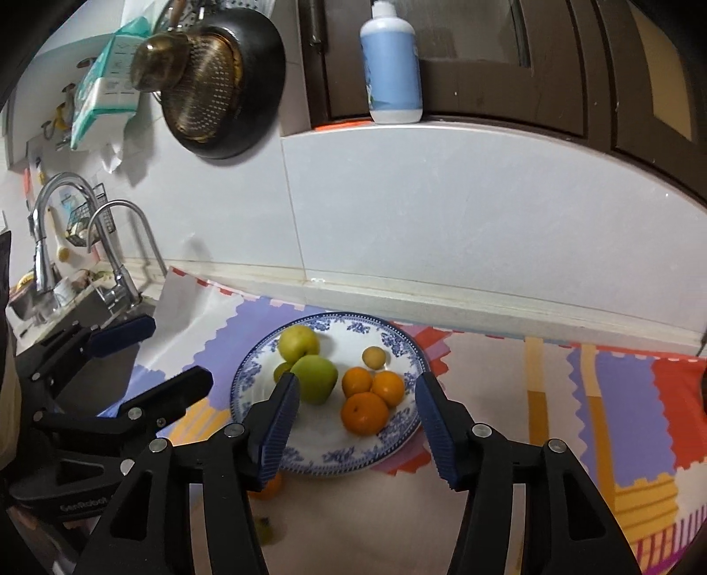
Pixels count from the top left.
- the orange at (364, 412) physical width: 4 cm
- distance camera to the green apple at (317, 376): 25 cm
